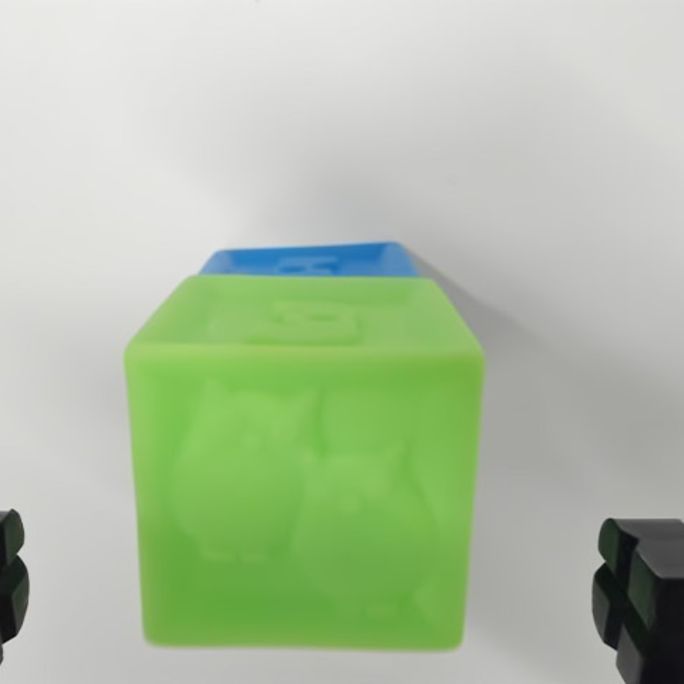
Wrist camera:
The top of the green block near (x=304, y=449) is 10.7 centimeters above the work surface.
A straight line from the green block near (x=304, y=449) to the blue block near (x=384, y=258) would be 9.3 centimeters long.
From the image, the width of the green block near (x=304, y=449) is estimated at 5.3 centimeters.
